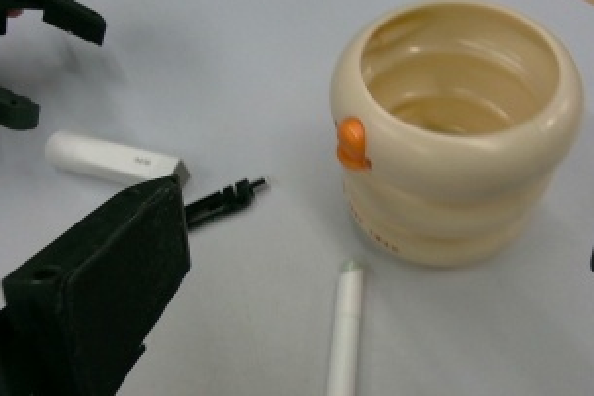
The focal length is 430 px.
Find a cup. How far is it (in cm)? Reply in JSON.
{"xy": [459, 97], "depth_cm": 22.6}
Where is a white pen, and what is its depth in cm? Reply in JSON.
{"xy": [349, 287], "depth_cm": 21.4}
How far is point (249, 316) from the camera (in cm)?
21.5
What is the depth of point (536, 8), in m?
0.341
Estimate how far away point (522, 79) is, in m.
0.197
